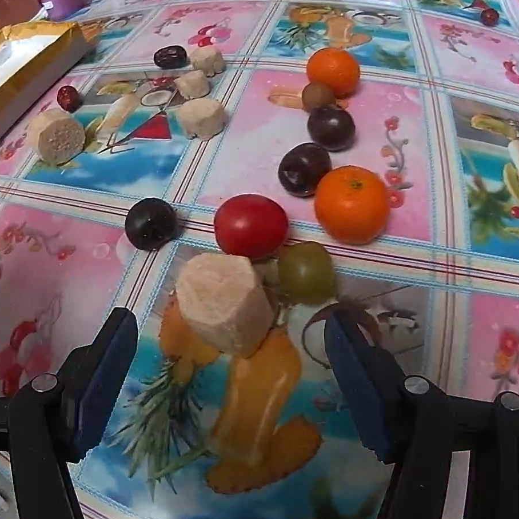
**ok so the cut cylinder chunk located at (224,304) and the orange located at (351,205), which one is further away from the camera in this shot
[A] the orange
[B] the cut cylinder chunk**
[A]

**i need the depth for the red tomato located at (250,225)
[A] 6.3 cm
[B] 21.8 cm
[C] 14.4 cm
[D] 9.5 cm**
[C]

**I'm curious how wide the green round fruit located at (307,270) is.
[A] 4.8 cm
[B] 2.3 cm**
[B]

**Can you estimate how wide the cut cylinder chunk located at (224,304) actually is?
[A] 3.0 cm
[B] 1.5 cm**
[A]

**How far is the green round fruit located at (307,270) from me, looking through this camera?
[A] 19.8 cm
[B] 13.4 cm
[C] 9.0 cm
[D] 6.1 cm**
[B]

